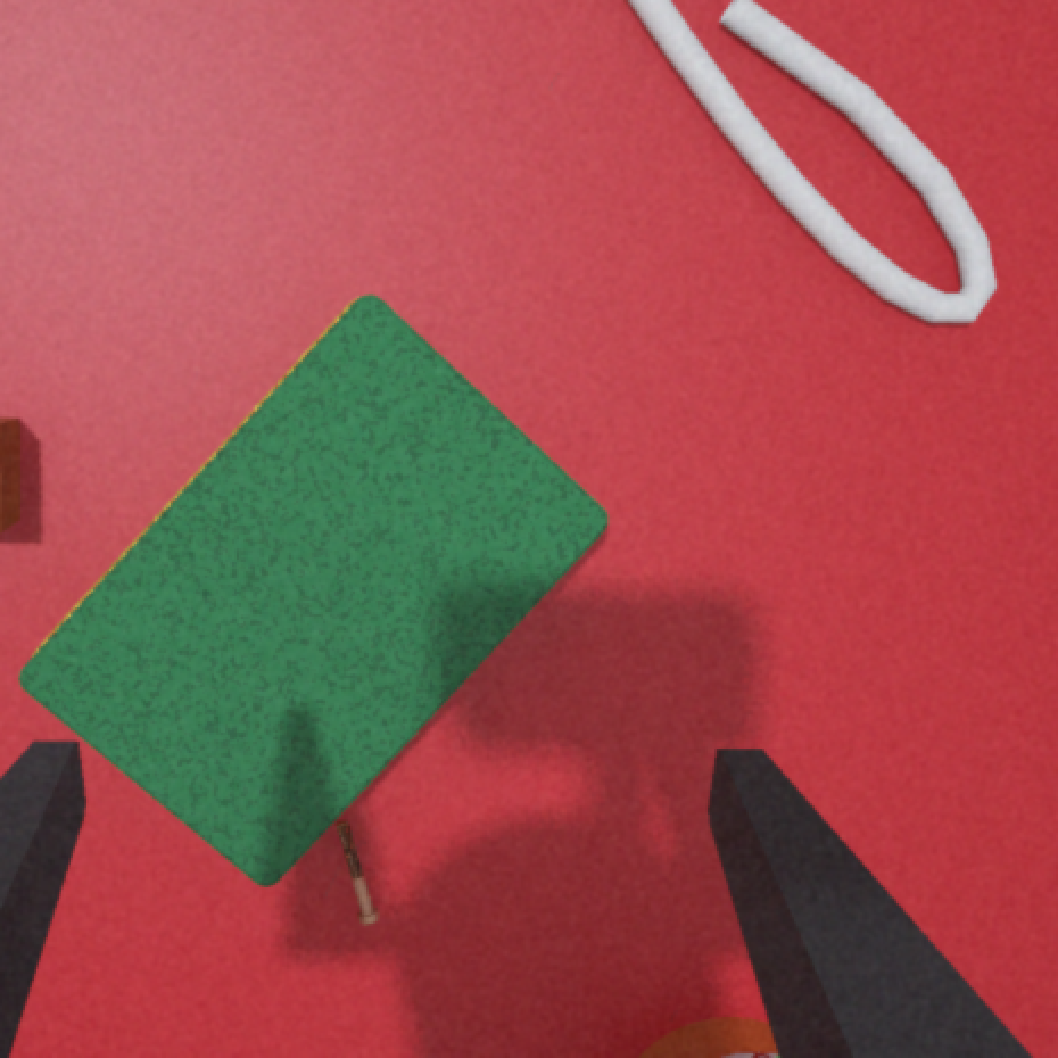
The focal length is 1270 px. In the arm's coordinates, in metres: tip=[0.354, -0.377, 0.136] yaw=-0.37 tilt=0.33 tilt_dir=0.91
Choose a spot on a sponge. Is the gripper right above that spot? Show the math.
Sponge: at (315, 592)
Going straight down, the gripper lands at: (338, 571)
Error right in the image ≈ -0.004 m
Error up in the image ≈ -0.004 m
Image right, in the arm's axes = (cos(yaw), sin(yaw)) = (cos(-0.37), sin(-0.37)) = (0.932, -0.362)
Image up, in the arm's axes = (-sin(yaw), cos(yaw)) = (0.362, 0.932)
Move = error right × image right + error up × image up = -0.004 × (0.932, -0.362) + (-0.004) × (0.362, 0.932) = (-0.005, -0.002) m
Target = tip + move = (0.354, -0.377) + (-0.005, -0.002) = (0.349, -0.379) m
Length of the move = √((-0.005)² + (-0.002)²) = 0.005 m
Lined up (within 0.02 m)? 0.005 < 0.02, so yes
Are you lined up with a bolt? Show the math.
Bolt: at (358, 874)
Going straight down, the gripper lands at: (338, 571)
Error right in the image ≈ 0.006 m
Error up in the image ≈ -0.072 m
Image right, in the arm's axes = (cos(yaw), sin(yaw)) = (cos(-0.37), sin(-0.37)) = (0.932, -0.362)
Image up, in the arm's axes = (-sin(yaw), cos(yaw)) = (0.362, 0.932)
Move = error right × image right + error up × image up = 0.006 × (0.932, -0.362) + (-0.072) × (0.362, 0.932) = (-0.020, -0.069) m
Target = tip + move = (0.354, -0.377) + (-0.020, -0.069) = (0.334, -0.446) m
Length of the move = √((-0.020)² + (-0.069)²) = 0.072 m
Lined up (within 0.02 m)? 0.072 ≥ 0.02, so no
